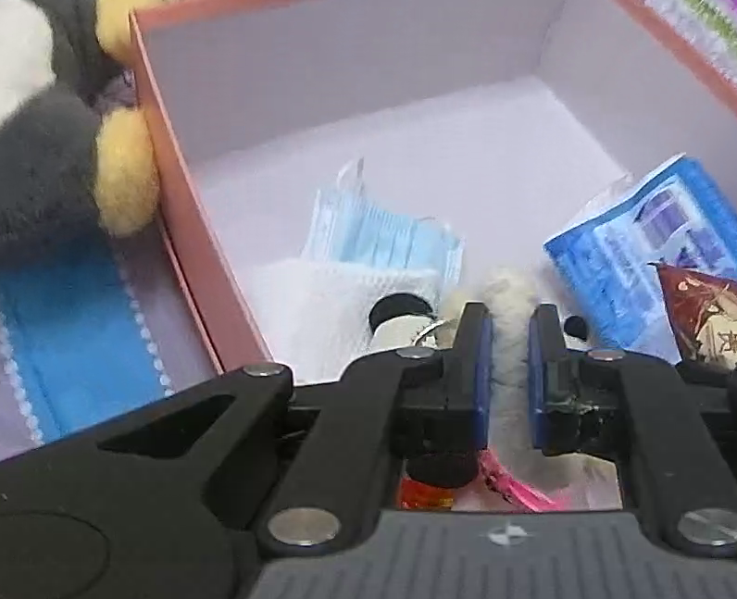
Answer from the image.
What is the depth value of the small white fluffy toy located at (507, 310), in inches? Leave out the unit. 5.6
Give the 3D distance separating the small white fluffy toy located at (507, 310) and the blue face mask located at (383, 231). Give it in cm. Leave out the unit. 23.9
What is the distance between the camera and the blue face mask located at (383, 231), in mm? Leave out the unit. 378
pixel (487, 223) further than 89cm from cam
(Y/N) N
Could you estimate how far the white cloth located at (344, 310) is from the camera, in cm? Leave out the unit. 34.6
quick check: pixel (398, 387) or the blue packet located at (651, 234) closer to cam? pixel (398, 387)
